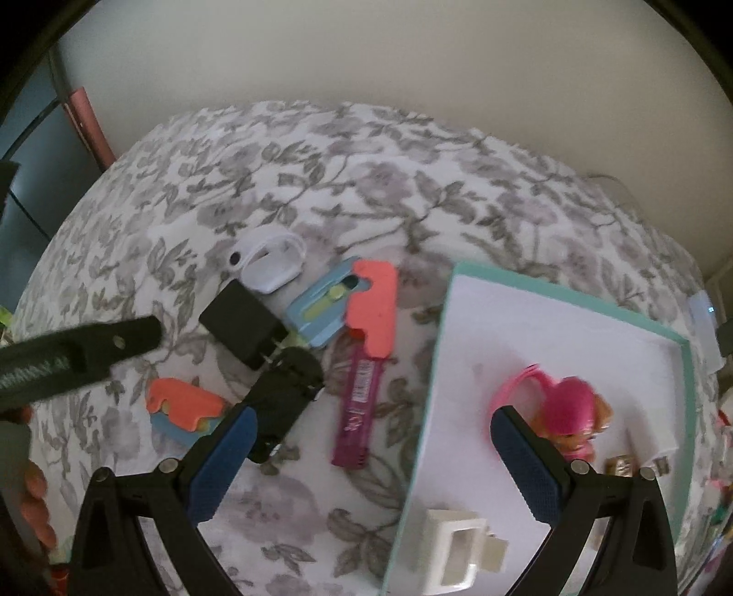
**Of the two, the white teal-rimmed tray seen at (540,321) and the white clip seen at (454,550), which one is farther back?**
The white teal-rimmed tray, by depth.

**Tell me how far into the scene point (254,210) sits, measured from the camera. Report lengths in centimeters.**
Somewhere near 24.9 centimeters.

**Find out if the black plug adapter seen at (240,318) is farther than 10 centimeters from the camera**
Yes.

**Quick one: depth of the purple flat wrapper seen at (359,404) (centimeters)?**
16.5 centimeters.

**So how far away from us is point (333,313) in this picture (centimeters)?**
18.4 centimeters, roughly.

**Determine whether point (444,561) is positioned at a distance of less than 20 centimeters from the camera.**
Yes.

